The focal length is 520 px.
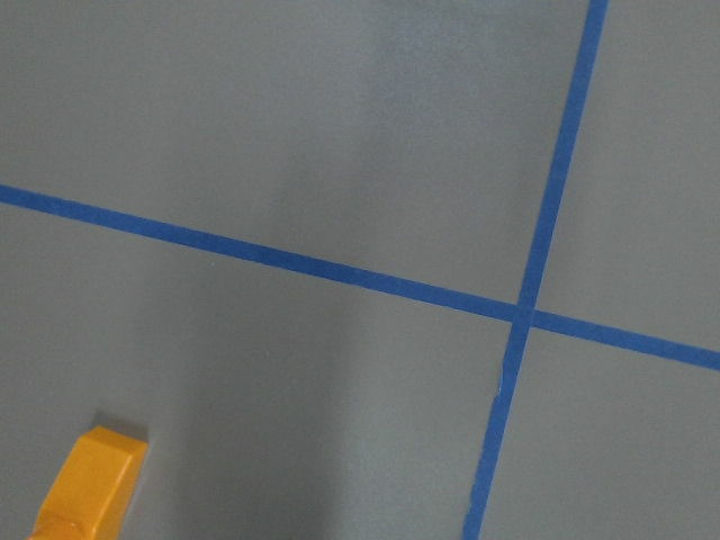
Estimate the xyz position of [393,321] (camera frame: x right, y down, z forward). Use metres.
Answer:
(0.018, 0.029, 0.287)

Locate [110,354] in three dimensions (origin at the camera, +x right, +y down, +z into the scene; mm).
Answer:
(-141, 49, 292)

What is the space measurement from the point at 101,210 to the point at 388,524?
237 mm

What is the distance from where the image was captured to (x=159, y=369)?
0.955 ft

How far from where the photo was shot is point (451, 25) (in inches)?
11.13

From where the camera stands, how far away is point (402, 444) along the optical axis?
28.8 centimetres

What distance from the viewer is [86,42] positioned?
289mm

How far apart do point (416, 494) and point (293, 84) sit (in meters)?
0.236

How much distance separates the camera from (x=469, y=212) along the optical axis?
28.4cm

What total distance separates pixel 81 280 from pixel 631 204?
1.005 feet

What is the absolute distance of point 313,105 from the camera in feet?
0.937

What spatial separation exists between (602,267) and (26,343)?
323 millimetres

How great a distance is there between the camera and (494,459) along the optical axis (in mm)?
287

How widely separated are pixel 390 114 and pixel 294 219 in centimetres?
7.9

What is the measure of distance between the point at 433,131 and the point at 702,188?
0.487ft

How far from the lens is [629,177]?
28.1 centimetres

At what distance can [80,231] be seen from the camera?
291mm

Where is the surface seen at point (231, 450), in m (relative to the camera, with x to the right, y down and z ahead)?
(-0.073, 0.102, 0.291)
